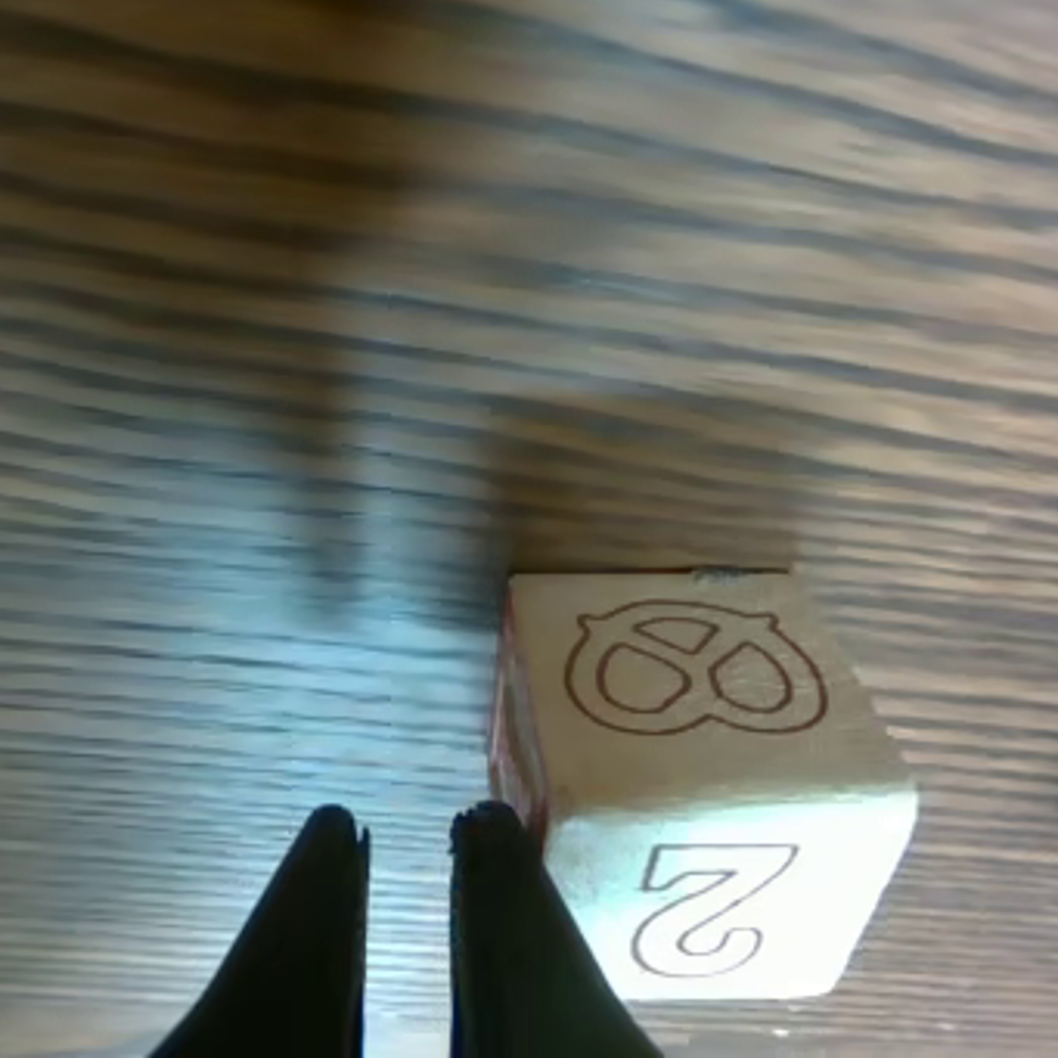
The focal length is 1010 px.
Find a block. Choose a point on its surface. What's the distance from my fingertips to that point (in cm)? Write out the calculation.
Where the fingertips would meet: at (384, 859), depth ~ 9.5 cm
Block: at (696, 767), depth ~ 8.4 cm
Forward = object depth - fingertip depth = 8.4 - 9.5 = -1.1 cm
Right of the fingertips ~ 2.6 cm
Down from the fingertips ~ -1.1 cm
Straight-line distance = sqrt(forward**2 + right**2 + down**2) = sqrt((-1.1)**2 + 2.6**2 + (-1.1)**2) = 3.0 cm
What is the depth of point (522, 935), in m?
0.07
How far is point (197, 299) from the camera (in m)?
0.09
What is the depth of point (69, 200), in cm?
8.0
